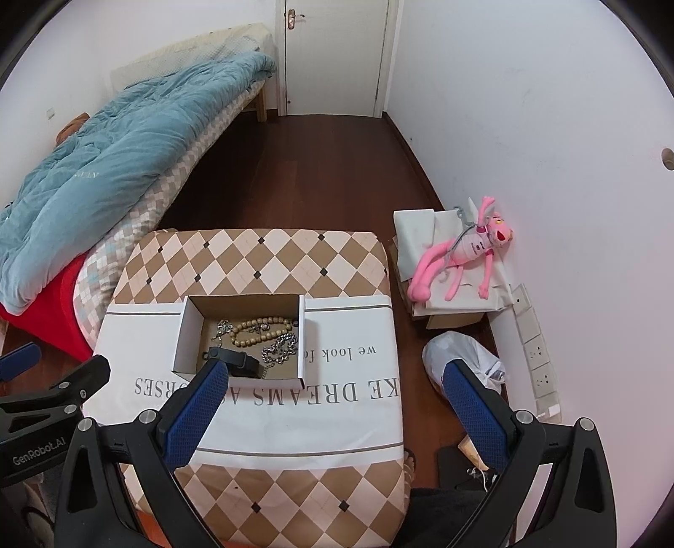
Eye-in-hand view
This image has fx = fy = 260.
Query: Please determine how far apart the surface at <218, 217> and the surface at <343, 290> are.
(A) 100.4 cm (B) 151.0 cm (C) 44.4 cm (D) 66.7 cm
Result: A
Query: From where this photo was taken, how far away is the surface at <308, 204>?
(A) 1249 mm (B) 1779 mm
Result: A
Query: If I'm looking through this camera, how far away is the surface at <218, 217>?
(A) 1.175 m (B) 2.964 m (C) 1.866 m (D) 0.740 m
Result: A
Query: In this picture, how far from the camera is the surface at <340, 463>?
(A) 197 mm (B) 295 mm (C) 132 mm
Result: B
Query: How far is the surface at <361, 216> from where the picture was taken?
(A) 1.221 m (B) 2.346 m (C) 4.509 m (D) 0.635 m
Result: A
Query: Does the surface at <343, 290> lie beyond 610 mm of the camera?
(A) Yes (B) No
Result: B
